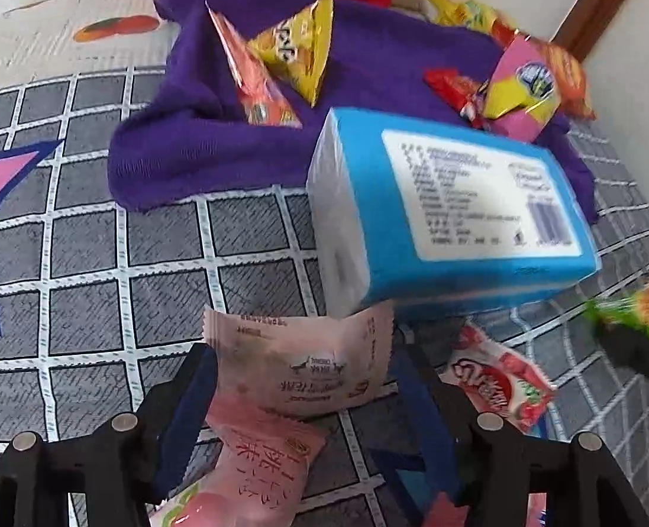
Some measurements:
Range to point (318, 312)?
17cm
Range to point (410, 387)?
10cm
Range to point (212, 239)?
17cm
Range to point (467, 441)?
7cm
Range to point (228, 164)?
17cm
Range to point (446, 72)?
29cm
